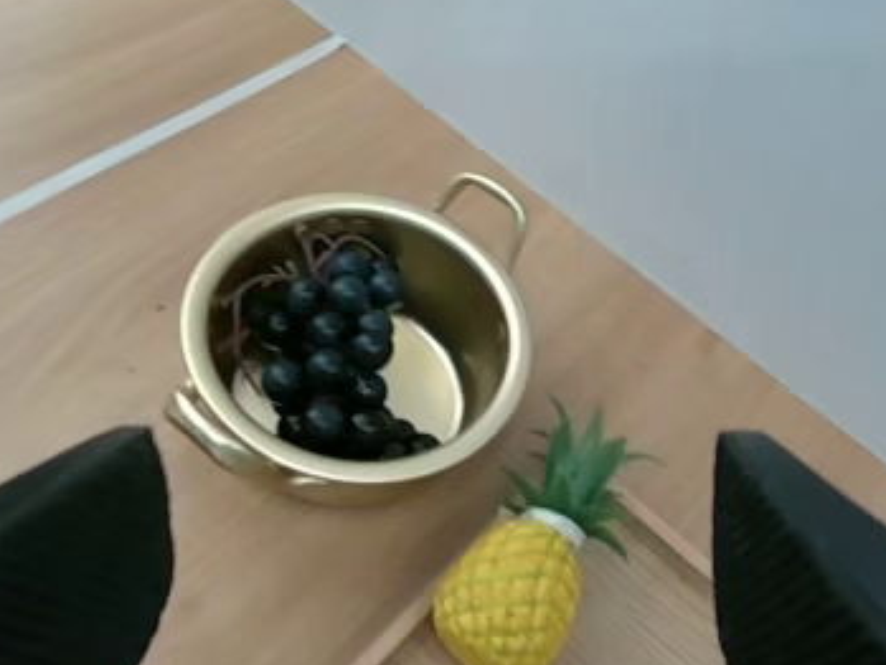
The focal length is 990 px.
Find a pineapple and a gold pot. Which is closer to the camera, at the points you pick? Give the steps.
Pineapple: pixel (509, 602), depth ≈ 40.3 cm
Gold pot: pixel (458, 369), depth ≈ 53.4 cm
Comparison: 40.3 < 53.4
Closer to the camera: pineapple
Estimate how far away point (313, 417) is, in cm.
44.9
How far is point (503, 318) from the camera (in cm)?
49.9
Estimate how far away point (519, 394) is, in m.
0.47
